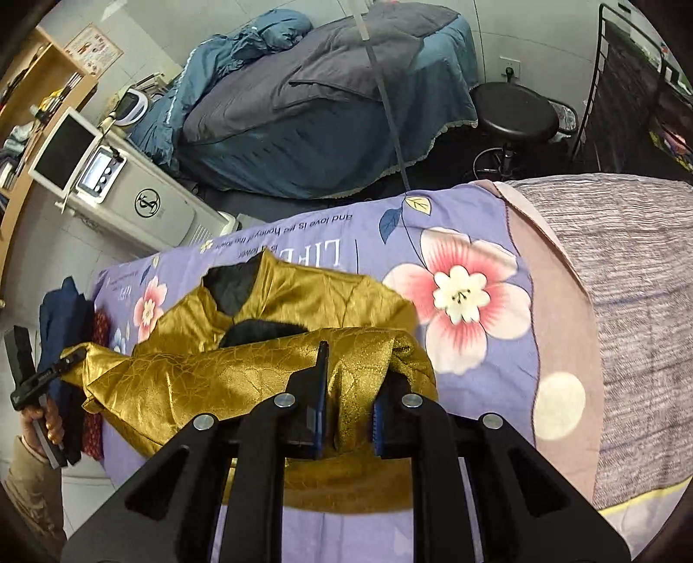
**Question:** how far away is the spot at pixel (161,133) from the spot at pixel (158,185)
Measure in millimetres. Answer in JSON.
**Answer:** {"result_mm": 368}

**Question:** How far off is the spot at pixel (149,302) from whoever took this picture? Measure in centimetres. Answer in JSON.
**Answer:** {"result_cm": 49.7}

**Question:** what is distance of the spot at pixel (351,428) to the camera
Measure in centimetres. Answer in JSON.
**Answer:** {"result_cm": 8.6}

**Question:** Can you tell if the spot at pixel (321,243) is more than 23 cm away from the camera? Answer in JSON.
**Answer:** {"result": true}

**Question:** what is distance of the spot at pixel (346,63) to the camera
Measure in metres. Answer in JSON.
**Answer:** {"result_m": 0.432}

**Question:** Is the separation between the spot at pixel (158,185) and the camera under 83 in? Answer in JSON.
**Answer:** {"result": true}

